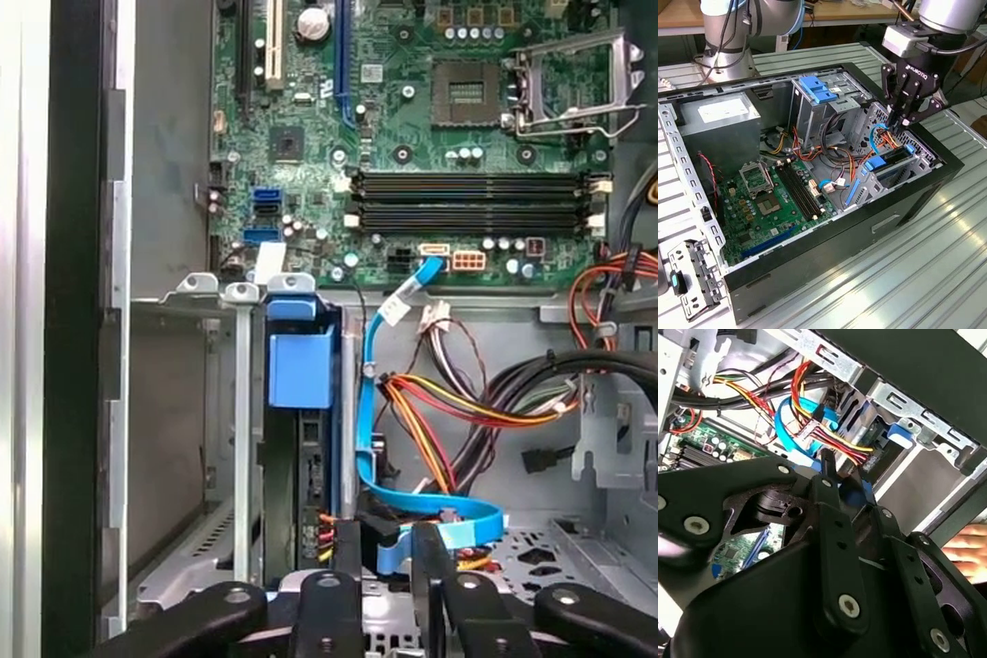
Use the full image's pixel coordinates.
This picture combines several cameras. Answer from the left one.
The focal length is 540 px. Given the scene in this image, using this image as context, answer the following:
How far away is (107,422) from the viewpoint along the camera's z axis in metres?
0.19

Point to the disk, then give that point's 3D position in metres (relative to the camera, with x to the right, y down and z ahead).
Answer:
(288, 473), at (-0.015, 0.053, 0.199)

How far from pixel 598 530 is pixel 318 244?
0.811ft

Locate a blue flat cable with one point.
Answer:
(369, 413)

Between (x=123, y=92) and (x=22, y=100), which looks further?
(x=22, y=100)

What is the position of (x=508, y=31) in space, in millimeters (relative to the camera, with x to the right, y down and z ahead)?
(109, -182, 326)

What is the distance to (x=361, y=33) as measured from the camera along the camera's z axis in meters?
0.34

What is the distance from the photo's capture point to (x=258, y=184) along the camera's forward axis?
34.1cm

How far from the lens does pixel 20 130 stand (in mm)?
377

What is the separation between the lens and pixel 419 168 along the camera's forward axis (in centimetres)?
33.2

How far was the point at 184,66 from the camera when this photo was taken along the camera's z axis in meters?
0.30

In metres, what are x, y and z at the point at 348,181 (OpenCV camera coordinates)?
(0.012, -0.089, 0.330)

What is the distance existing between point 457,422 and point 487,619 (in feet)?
0.80

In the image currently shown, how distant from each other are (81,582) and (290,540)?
0.07m

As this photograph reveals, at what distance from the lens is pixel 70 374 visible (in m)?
0.19

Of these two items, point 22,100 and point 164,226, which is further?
point 22,100

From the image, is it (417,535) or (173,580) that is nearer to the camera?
(417,535)

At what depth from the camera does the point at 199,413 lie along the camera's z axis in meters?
0.34

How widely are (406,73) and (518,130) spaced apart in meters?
0.08
